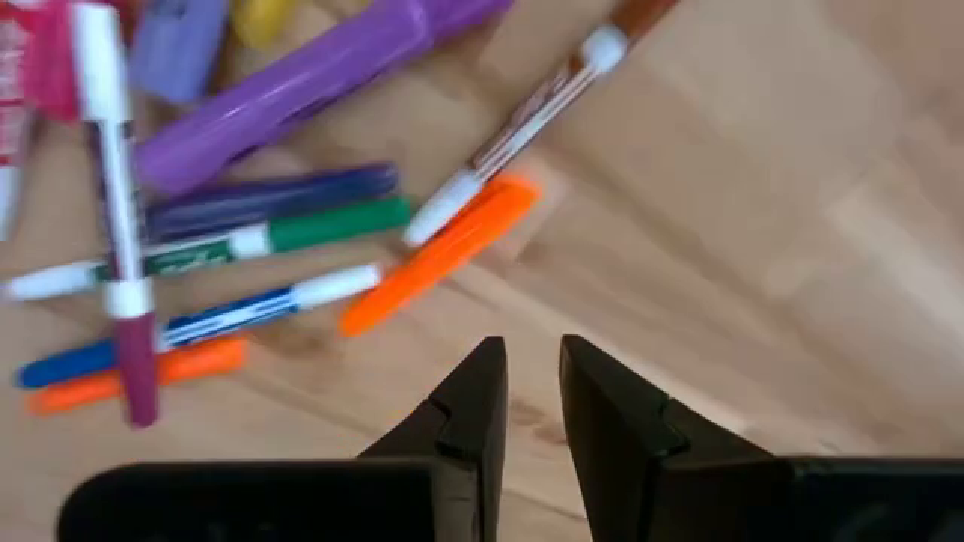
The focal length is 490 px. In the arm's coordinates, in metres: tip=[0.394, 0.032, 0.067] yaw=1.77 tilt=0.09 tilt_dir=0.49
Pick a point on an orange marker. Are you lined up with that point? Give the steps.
Orange marker: at (487, 219)
Spot straight below the gripper: (512, 233)
Gap right in the image ~ -0.008 m
Gap up in the image ~ 0.009 m
Image right, in the arm's axes = (cos(yaw), sin(yaw)) = (cos(1.77), sin(1.77)) = (-0.198, 0.980)
Image up, in the arm's axes = (-sin(yaw), cos(yaw)) = (-0.980, -0.198)
Move = gap right * image right + gap up * image up = -0.008 * (-0.198, 0.980) + 0.009 * (-0.980, -0.198) = (-0.007, -0.010) m
New position = tip + move = (0.394, 0.032) + (-0.007, -0.010) = (0.387, 0.022) m
Distance to move = sqrt((-0.007)**2 + (-0.010)**2) = 0.012 m
Lined up (within 0.02 m)? 0.012 < 0.02, so yes
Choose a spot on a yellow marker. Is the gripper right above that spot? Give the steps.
Yellow marker: at (259, 32)
Spot straight below the gripper: (512, 233)
Gap right in the image ~ -0.074 m
Gap up in the image ~ 0.066 m
Image right, in the arm's axes = (cos(yaw), sin(yaw)) = (cos(1.77), sin(1.77)) = (-0.198, 0.980)
Image up, in the arm's axes = (-sin(yaw), cos(yaw)) = (-0.980, -0.198)
Move = gap right * image right + gap up * image up = -0.074 * (-0.198, 0.980) + 0.066 * (-0.980, -0.198) = (-0.050, -0.086) m
New position = tip + move = (0.394, 0.032) + (-0.050, -0.086) = (0.344, -0.054) m
Distance to move = sqrt((-0.050)**2 + (-0.086)**2) = 0.099 m
Lined up (within 0.02 m)? 0.099 >= 0.02, so no
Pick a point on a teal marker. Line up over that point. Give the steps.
Teal marker: at (279, 235)
Spot straight below the gripper: (512, 233)
Gap right in the image ~ -0.079 m
Gap up in the image ~ 0.005 m
Image right, in the arm's axes = (cos(yaw), sin(yaw)) = (cos(1.77), sin(1.77)) = (-0.198, 0.980)
Image up, in the arm's axes = (-sin(yaw), cos(yaw)) = (-0.980, -0.198)
Move = gap right * image right + gap up * image up = -0.079 * (-0.198, 0.980) + 0.005 * (-0.980, -0.198) = (0.011, -0.078) m
New position = tip + move = (0.394, 0.032) + (0.011, -0.078) = (0.405, -0.046) m
Distance to move = sqrt(0.011**2 + (-0.078)**2) = 0.079 m
Already lined up (within 0.02 m)? 0.079 >= 0.02, so no
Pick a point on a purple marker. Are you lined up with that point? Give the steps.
Purple marker: at (256, 112)
Spot straight below the gripper: (512, 233)
Gap right in the image ~ -0.076 m
Gap up in the image ~ 0.045 m
Image right, in the arm's axes = (cos(yaw), sin(yaw)) = (cos(1.77), sin(1.77)) = (-0.198, 0.980)
Image up, in the arm's axes = (-sin(yaw), cos(yaw)) = (-0.980, -0.198)
Move = gap right * image right + gap up * image up = -0.076 * (-0.198, 0.980) + 0.045 * (-0.980, -0.198) = (-0.029, -0.083) m
New position = tip + move = (0.394, 0.032) + (-0.029, -0.083) = (0.365, -0.051) m
Distance to move = sqrt((-0.029)**2 + (-0.083)**2) = 0.088 m
Lined up (within 0.02 m)? 0.088 >= 0.02, so no
